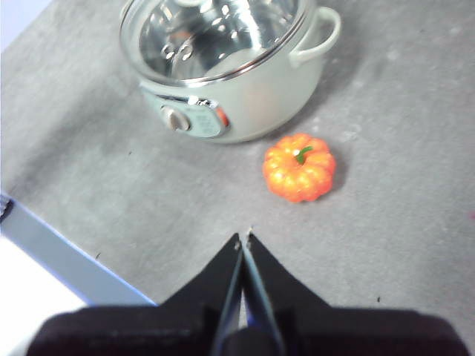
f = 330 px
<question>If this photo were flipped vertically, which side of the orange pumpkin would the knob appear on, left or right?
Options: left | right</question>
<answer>left</answer>
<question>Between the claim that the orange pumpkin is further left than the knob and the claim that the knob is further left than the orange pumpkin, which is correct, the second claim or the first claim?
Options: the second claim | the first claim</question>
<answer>the second claim</answer>
